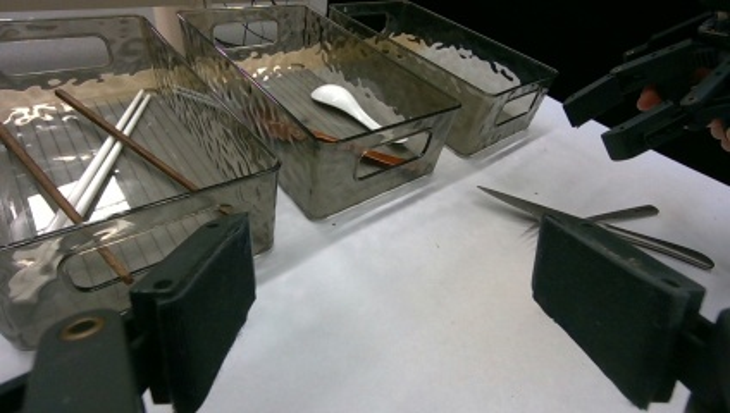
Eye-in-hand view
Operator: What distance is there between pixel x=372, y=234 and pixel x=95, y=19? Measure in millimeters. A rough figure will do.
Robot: 308mm.
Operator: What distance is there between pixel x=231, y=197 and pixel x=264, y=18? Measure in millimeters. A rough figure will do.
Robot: 308mm.
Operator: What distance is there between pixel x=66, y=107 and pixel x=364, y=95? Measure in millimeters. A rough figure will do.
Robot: 291mm.
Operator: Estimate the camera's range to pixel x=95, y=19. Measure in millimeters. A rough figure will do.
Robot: 325mm.
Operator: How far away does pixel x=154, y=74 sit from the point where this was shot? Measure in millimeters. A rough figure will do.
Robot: 380mm.
